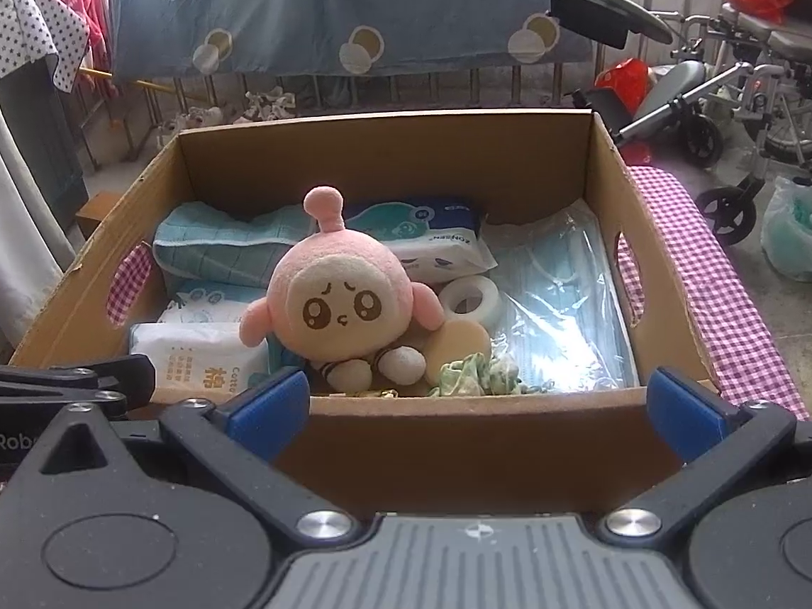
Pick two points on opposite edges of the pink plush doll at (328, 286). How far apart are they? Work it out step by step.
Actual span: about 9.2 cm
Edge pixels: (279, 261), (409, 328)
Apparent span = sqrt((409 - 279)^2 + (328 - 261)^2) = 146 px
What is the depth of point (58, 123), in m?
1.125
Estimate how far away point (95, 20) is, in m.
1.488
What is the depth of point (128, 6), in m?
1.438
